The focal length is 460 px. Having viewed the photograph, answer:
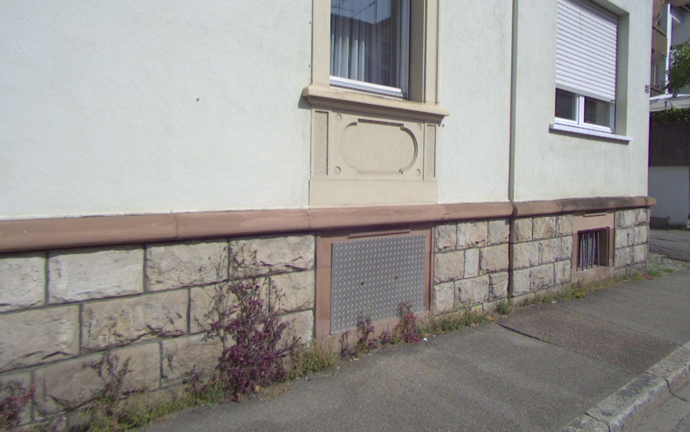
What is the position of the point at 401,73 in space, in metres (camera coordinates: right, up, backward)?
(0.52, 1.25, -4.16)

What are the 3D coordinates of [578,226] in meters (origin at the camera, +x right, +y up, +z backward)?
(2.90, -0.12, -5.69)

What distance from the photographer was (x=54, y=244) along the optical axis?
7.63 feet

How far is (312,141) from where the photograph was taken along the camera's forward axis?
10.9 ft

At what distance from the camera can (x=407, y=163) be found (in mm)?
3948

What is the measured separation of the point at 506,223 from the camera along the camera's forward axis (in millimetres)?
4756

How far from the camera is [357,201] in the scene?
361 centimetres

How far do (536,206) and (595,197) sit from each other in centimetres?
150

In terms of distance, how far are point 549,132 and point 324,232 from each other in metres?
3.27

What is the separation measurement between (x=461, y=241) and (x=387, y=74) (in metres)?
1.70

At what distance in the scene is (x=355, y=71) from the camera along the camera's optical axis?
4.26m

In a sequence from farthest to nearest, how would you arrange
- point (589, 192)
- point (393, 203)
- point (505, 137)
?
point (589, 192) > point (505, 137) > point (393, 203)

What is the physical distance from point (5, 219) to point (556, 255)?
5.12 meters

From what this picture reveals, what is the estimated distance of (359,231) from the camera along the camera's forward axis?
3.60 metres

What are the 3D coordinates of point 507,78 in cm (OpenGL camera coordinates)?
(170, 138, -475)

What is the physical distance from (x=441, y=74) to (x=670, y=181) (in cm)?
1381

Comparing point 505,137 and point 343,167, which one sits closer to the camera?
point 343,167

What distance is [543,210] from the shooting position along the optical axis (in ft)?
16.5

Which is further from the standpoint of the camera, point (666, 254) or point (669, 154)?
point (669, 154)

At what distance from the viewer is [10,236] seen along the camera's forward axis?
2.19 metres

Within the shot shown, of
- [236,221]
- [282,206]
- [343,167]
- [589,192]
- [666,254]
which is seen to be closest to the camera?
[236,221]

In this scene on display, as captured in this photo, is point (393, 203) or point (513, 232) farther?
point (513, 232)

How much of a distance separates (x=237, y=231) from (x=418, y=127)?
6.20ft
